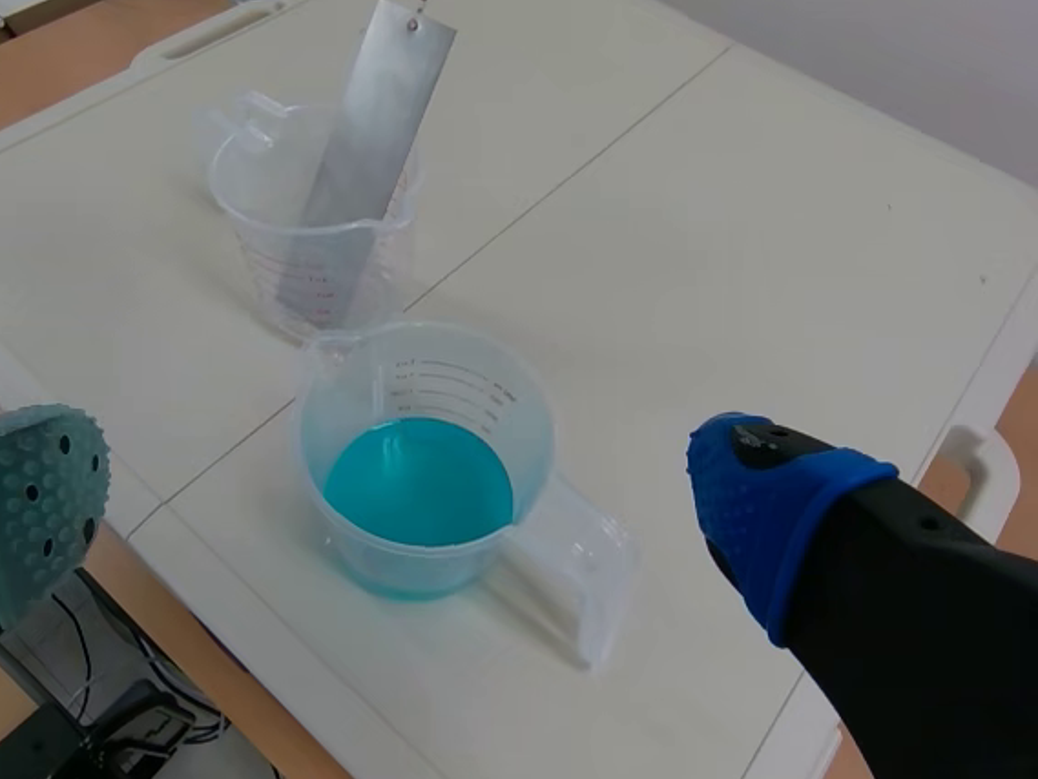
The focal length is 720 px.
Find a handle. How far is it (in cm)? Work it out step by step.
Position in the image: (984, 453)
Endpoints: (970, 427), (999, 535)
Span in the image = sqrt((999 - 970)^2 + (535 - 427)^2) = 112 px
Actual span: about 6.0 cm
Distance from the camera = focal length * actual span / span in the image = 720 * 6.0 / 112 = 38.6 cm
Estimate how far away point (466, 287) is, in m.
0.400
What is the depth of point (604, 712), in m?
0.293
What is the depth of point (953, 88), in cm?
58.9
